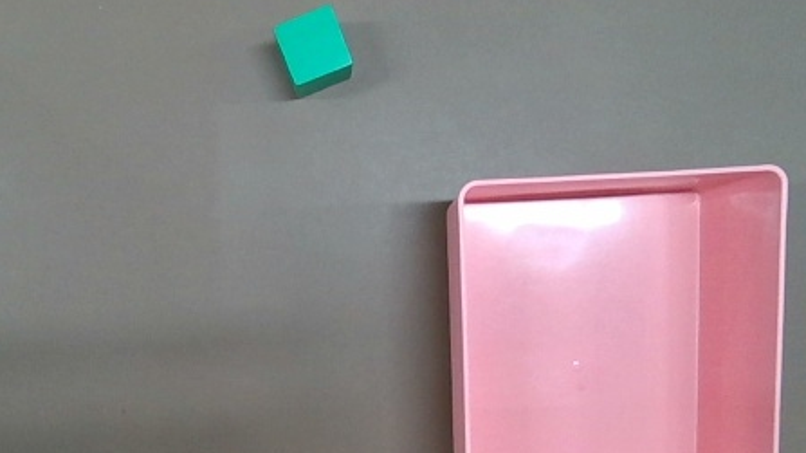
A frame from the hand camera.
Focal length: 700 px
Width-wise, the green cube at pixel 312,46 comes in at 4.7 cm.
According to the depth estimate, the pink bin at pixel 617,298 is 61.3 cm from the camera.
